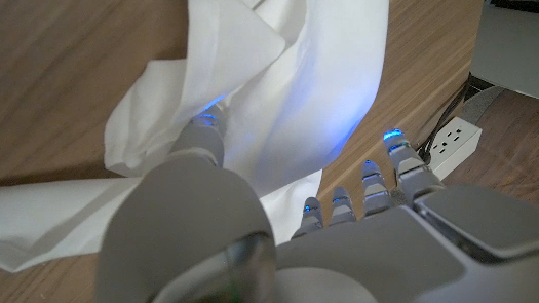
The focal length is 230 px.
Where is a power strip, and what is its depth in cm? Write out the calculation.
Pixel: (451, 139)
Endpoints: (438, 132), (465, 159)
Apparent size = sqrt((465 - 438)**2 + (159 - 132)**2) = 38 px
Actual size ~ 6.9 cm
Distance = focal length * actual size / apparent size = 230 * 6.9 / 38 = 41.8 cm
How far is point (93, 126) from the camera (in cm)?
15.4
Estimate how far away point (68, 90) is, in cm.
13.7
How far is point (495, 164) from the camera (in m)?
0.449
